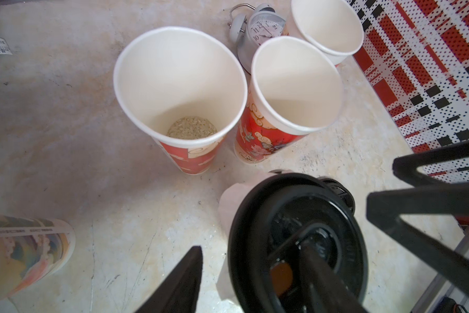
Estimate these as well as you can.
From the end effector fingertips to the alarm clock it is 36.7 cm.
